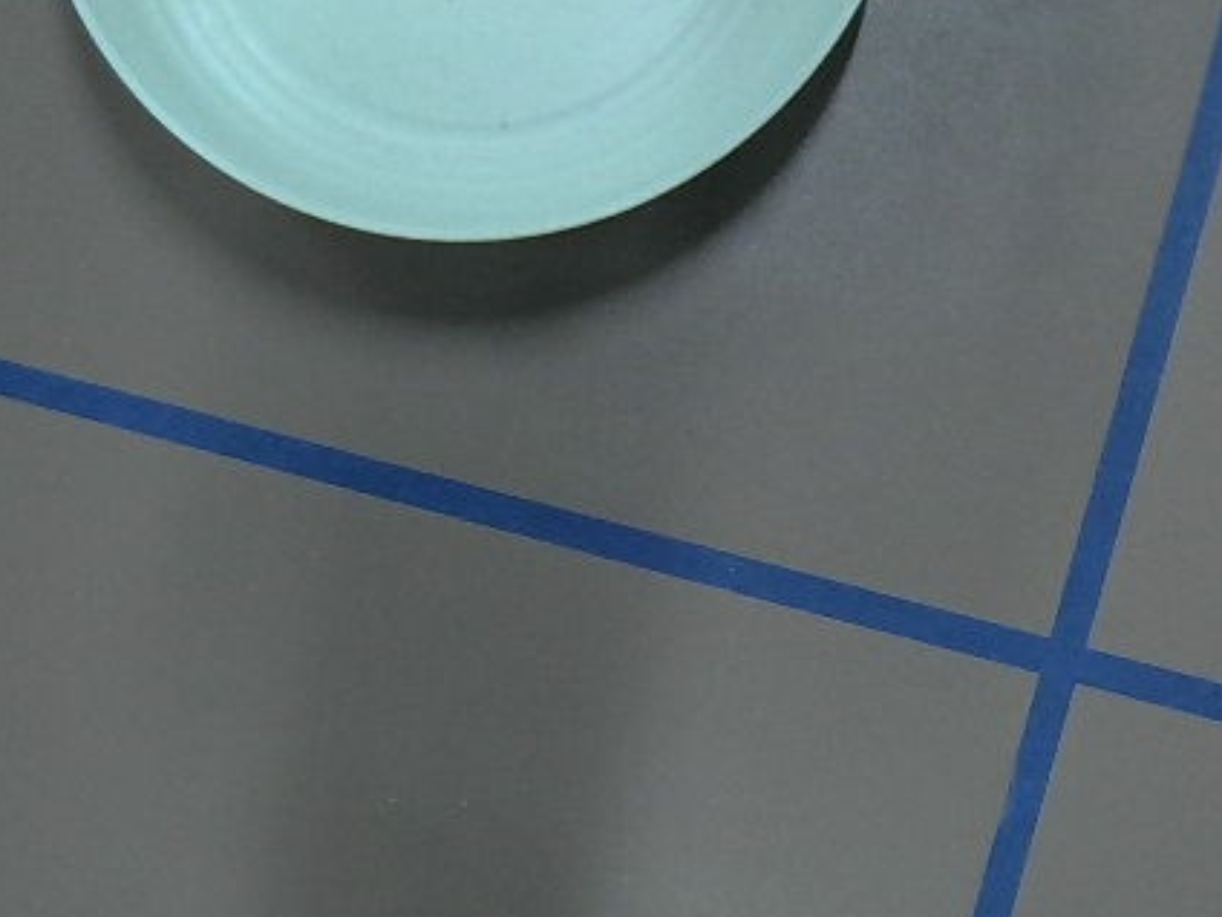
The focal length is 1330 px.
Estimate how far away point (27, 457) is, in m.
0.374
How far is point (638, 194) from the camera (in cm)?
34.5
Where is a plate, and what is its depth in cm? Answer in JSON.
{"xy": [407, 79], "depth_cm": 36.3}
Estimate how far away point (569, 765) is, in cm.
37.0
